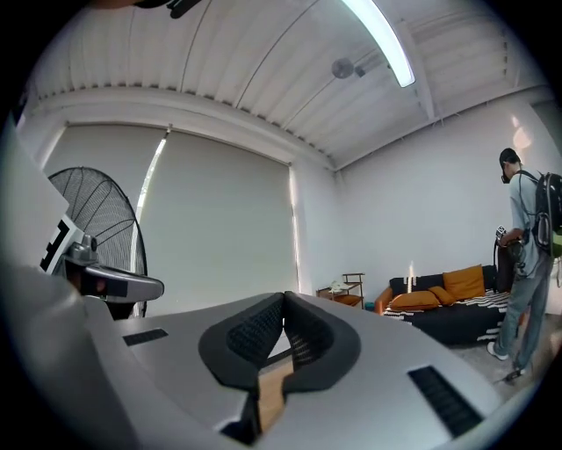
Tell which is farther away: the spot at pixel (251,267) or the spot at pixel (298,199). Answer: spot at pixel (298,199)
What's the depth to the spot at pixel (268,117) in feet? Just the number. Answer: 5.5
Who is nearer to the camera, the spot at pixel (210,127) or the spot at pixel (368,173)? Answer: spot at pixel (210,127)
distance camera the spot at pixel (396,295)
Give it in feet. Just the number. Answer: 5.2
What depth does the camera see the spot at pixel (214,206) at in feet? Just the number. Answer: 4.6
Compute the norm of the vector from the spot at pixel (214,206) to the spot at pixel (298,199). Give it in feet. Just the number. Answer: 4.0
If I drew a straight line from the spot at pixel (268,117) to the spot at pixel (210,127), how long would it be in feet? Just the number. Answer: 2.8
